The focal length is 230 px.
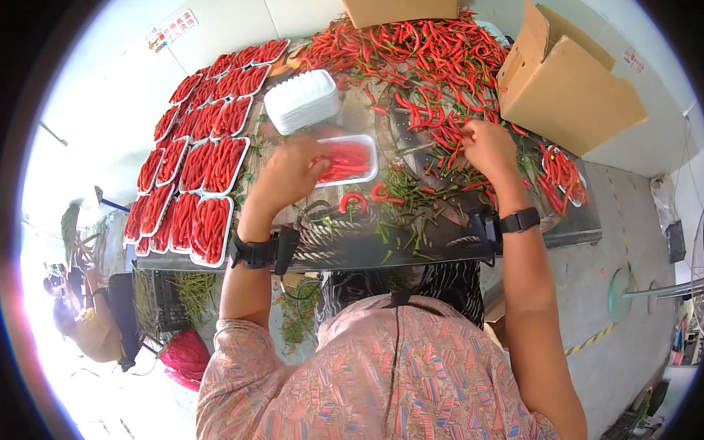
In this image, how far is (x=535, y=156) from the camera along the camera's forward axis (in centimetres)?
35.7

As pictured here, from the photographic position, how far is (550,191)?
1.070 feet

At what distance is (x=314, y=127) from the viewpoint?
0.427 metres

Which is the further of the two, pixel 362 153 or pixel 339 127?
pixel 339 127

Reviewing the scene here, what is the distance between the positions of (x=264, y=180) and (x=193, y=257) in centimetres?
25.0

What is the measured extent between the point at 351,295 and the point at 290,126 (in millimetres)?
365

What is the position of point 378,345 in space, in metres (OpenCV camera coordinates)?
(0.026, 0.136, 0.222)

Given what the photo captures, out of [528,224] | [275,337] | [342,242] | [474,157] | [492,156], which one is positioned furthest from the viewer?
[275,337]

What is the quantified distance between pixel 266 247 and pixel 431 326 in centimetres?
23.5

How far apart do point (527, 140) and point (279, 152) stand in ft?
1.597

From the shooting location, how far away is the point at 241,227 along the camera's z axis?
272mm

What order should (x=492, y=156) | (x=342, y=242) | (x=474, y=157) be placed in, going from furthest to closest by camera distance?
(x=342, y=242) > (x=474, y=157) > (x=492, y=156)

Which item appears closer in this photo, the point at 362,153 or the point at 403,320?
the point at 403,320

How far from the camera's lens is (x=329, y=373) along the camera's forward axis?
192 mm

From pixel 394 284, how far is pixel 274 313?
62.3cm

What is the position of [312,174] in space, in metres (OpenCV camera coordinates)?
(-0.053, -0.062, 0.304)

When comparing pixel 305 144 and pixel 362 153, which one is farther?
pixel 362 153

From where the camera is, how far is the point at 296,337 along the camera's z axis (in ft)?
3.151

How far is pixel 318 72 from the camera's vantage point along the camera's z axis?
0.383m

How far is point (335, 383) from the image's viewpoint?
0.177 metres

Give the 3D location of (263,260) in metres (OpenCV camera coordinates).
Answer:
(-0.119, 0.052, 0.288)

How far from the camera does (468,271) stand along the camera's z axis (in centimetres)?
47.6

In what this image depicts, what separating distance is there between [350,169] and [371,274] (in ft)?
0.868
